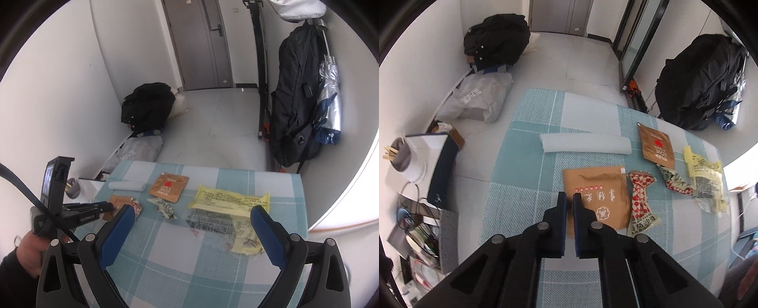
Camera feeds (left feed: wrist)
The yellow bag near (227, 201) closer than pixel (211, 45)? Yes
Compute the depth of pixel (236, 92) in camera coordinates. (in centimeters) Pixel (236, 92) sits about 182.8 cm away.
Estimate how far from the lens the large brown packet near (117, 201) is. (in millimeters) I'd say 273 mm.
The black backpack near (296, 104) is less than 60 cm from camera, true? Yes
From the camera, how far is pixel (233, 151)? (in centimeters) Roughly 95.9 cm.
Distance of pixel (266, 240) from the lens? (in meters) Roughly 0.075 m from the viewpoint.
